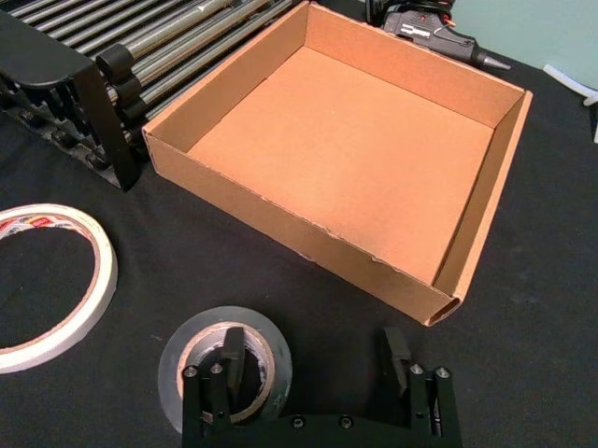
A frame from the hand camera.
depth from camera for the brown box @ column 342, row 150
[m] 0.275
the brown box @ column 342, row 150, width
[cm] 20.1
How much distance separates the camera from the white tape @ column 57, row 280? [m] 0.200
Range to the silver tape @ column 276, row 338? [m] 0.182
